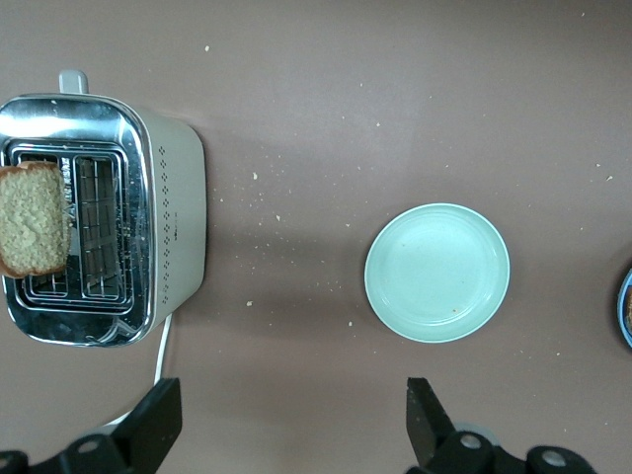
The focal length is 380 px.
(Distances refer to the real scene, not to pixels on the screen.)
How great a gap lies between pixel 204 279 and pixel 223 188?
13.7cm

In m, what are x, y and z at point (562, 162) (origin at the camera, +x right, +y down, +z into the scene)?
(0.329, -0.107, 0.514)

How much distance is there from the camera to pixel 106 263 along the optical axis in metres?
0.400

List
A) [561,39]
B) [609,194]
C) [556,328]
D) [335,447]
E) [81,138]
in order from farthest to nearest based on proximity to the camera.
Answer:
[335,447], [556,328], [609,194], [561,39], [81,138]

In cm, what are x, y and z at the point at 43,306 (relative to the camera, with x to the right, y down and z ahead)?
(-27.7, 6.6, 38.1)

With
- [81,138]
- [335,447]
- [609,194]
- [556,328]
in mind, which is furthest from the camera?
[335,447]

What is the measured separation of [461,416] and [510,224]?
0.991 ft

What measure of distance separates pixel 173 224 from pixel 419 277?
0.335m

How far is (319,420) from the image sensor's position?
0.596 m

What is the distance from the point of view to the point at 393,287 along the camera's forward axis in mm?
547

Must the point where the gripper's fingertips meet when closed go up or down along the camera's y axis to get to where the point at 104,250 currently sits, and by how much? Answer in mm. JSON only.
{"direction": "up", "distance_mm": 53}

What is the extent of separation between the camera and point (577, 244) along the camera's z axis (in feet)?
1.748

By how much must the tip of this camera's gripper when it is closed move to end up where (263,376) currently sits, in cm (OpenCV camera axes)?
(-7.6, 14.6, 42.1)

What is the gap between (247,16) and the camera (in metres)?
0.494

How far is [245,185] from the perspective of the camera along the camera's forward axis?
1.751 ft

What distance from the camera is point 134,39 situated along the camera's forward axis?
50.4cm

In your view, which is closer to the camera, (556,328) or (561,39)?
(561,39)

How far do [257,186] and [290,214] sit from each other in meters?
0.061

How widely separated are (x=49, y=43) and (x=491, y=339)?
29.14 inches

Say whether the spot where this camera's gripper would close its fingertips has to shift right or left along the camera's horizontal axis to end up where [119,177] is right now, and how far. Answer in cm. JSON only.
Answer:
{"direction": "left", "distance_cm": 17.6}

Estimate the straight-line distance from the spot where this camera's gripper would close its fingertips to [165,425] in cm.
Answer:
5.3

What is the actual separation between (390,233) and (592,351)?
35.2 centimetres

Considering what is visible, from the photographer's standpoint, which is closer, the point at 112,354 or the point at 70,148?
the point at 70,148

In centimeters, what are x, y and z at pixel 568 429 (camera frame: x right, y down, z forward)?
(38.4, 29.0, 58.4)

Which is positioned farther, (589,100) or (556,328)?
(556,328)

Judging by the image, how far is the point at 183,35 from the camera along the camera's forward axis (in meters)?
0.501

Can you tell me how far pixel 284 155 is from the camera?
525 mm
